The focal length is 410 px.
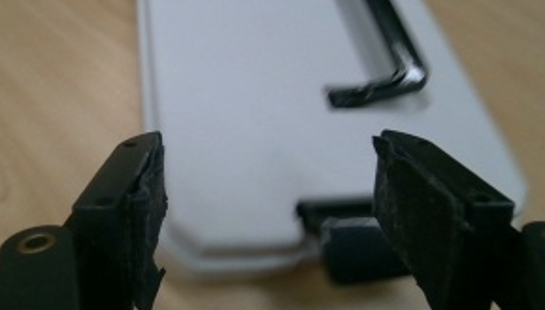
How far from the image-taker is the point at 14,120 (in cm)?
18.5

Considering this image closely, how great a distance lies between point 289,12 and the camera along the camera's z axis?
0.764ft

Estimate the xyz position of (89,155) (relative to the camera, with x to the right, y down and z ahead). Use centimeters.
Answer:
(-8.7, 0.1, 18.8)

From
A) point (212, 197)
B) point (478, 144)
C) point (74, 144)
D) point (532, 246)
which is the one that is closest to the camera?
point (532, 246)

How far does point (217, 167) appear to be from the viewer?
0.574 ft

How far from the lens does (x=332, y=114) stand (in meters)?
0.20

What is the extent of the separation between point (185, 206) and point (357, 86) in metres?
0.11

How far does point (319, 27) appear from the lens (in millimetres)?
233

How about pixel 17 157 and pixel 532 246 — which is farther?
pixel 17 157

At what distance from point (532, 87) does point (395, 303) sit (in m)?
0.21

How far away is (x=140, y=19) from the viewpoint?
8.23 inches

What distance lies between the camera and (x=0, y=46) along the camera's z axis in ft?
0.66

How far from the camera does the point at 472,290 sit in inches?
2.97

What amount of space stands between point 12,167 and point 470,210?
0.18 meters

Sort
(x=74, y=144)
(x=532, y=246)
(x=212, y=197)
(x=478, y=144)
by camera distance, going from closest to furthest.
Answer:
(x=532, y=246), (x=212, y=197), (x=74, y=144), (x=478, y=144)

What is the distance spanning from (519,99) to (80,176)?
292 mm

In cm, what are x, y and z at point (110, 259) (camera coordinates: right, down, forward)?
(-2.8, 1.8, 6.8)

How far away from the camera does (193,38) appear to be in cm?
20.4

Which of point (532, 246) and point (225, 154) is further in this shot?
point (225, 154)

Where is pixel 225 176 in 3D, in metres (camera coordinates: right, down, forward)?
(-0.020, 0.009, 0.174)

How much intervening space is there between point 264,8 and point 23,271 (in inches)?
7.88

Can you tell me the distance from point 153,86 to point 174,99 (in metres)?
0.01

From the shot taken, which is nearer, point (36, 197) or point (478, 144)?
point (36, 197)
